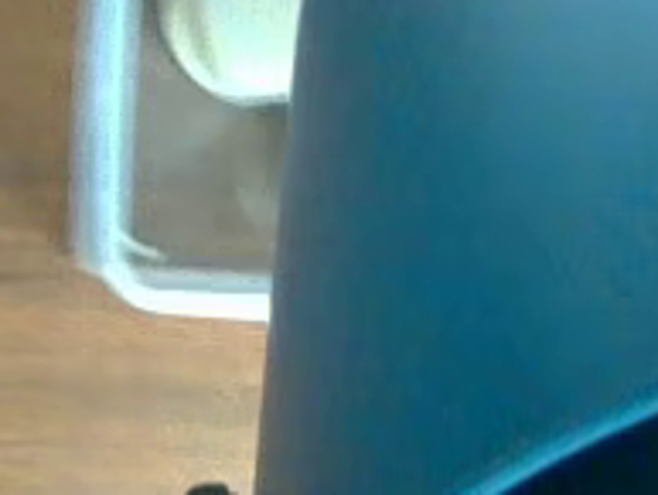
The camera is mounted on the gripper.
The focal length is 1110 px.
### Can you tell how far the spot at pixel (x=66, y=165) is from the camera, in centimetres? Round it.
44 cm from the camera.

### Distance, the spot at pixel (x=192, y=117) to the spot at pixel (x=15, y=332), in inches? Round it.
It comes to 4 in.

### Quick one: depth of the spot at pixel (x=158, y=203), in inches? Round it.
18 in or so.

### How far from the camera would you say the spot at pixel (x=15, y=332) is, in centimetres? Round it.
I'd say 43 cm.

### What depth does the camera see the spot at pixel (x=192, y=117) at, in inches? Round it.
The spot at pixel (x=192, y=117) sits about 18 in away.

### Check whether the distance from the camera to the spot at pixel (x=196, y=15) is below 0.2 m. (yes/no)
No.

